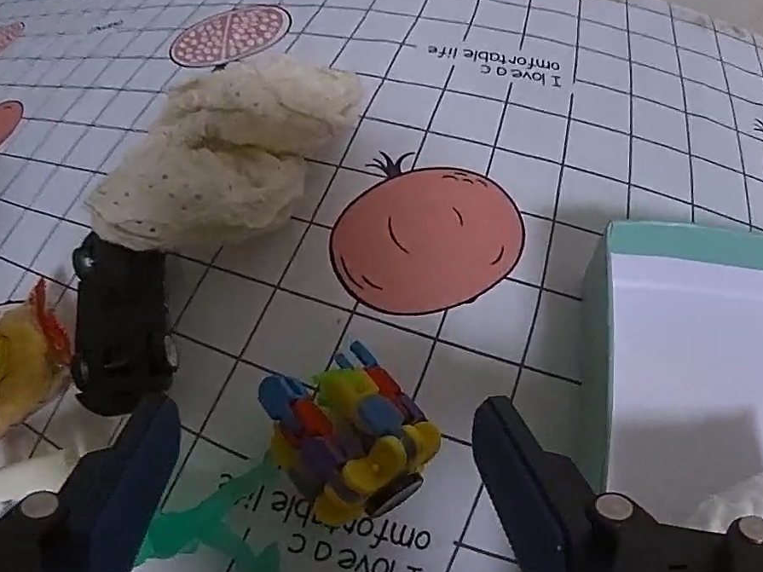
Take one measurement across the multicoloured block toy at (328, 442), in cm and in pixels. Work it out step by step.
True size: about 3.6 cm
Edge pixels: (286, 473), (403, 390)
Size in the image = sqrt((403 - 286)^2 + (473 - 390)^2) = 143 px
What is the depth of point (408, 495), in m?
0.132
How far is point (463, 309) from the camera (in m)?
0.168
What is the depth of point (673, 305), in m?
0.148
